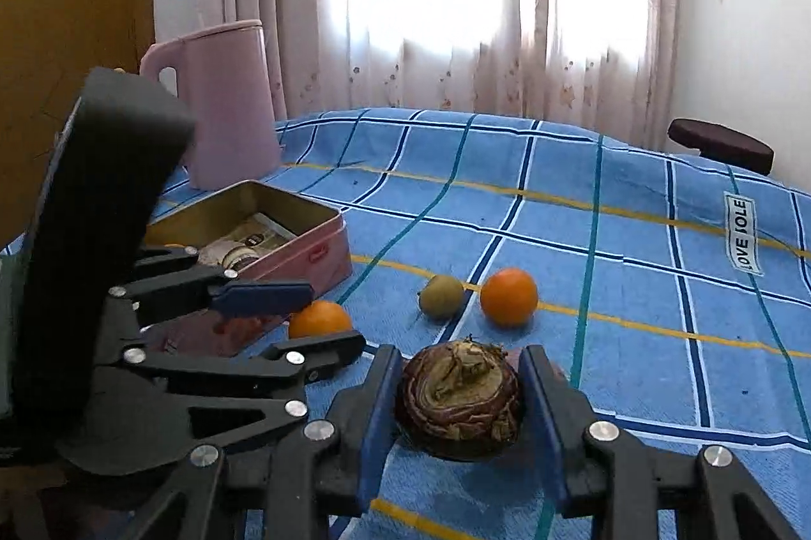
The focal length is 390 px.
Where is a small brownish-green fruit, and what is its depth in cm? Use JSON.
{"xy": [440, 300], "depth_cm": 23.4}
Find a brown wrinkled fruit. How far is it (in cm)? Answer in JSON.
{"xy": [458, 401], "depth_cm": 10.1}
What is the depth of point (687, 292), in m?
0.259
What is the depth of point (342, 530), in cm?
12.5
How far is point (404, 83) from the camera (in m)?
1.223
